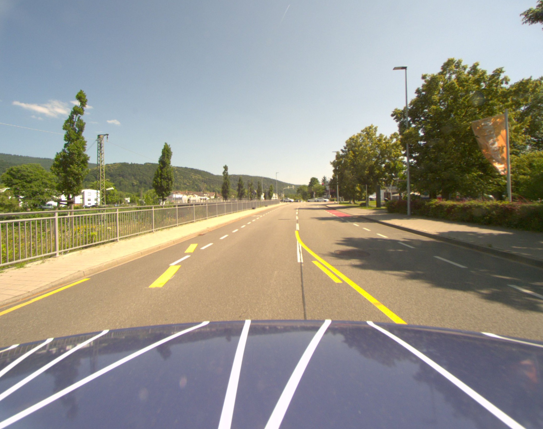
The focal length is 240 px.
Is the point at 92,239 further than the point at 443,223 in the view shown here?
No

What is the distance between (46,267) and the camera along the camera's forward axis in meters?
5.70

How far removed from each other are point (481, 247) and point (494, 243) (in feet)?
2.84

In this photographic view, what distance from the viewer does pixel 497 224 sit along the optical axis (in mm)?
10678

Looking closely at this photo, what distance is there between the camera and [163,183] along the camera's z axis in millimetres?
15082

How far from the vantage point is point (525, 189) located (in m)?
11.2

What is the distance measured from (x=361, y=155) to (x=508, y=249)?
26.0m

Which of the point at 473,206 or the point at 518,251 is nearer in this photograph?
the point at 518,251

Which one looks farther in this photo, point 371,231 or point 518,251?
point 371,231

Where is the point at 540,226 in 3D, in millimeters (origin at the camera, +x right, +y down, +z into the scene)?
(8811, 346, 8855)

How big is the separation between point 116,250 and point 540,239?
1378cm

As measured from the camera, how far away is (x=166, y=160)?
1516 cm

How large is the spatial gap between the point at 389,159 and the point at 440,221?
2351cm

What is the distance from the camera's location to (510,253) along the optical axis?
696 cm

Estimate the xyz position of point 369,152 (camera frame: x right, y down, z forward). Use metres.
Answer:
(12.04, -7.93, 30.81)

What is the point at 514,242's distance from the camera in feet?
27.2

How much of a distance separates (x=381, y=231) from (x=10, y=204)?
92358mm

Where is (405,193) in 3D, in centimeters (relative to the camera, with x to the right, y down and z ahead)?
(1106, -180, 2111)

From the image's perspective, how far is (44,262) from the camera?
6.22m

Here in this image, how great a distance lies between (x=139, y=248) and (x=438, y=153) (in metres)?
17.7

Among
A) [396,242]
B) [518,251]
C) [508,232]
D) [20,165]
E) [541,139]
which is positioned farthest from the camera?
[20,165]

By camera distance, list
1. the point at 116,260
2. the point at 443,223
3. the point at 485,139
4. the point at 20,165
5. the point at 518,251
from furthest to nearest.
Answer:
the point at 20,165
the point at 485,139
the point at 443,223
the point at 518,251
the point at 116,260

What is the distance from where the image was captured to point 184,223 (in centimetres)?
1432
